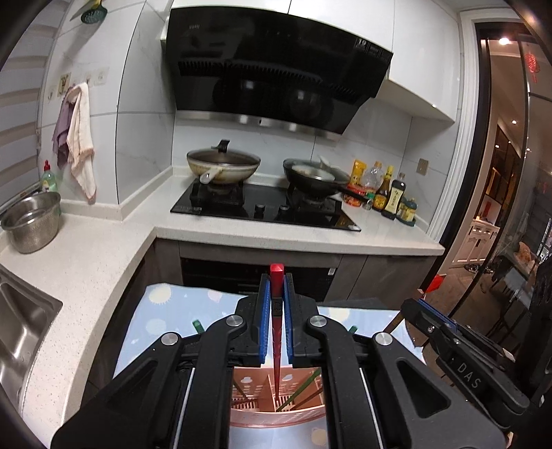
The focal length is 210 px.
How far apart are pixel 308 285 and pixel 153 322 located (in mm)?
606

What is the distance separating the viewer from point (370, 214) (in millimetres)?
1091

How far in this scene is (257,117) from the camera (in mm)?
980

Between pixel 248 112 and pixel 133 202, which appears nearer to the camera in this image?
pixel 133 202

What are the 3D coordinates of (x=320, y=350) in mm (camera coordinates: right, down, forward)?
(16, 46, 66)

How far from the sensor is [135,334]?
1.069ft

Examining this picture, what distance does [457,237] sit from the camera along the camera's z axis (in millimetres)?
1725

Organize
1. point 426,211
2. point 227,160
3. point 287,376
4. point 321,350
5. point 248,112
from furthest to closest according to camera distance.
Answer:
point 426,211
point 248,112
point 227,160
point 287,376
point 321,350

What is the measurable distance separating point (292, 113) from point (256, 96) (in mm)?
201

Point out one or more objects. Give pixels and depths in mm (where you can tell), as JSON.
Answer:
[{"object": "pink utensil basket", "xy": [276, 414]}, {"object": "dotted blue cloth", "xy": [166, 311], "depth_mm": 404}, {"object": "red chopstick", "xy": [277, 318], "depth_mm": 118}]

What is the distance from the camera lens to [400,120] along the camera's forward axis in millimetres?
1120

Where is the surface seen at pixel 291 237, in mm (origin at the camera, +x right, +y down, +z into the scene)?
(49, 44, 712)

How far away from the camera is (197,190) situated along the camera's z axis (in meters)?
0.833

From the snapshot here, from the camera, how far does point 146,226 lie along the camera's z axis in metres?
0.595

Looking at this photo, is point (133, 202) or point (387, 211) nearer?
point (133, 202)

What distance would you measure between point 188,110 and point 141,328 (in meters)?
0.990

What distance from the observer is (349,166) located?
48.37 inches

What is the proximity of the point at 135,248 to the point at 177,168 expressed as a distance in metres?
0.737
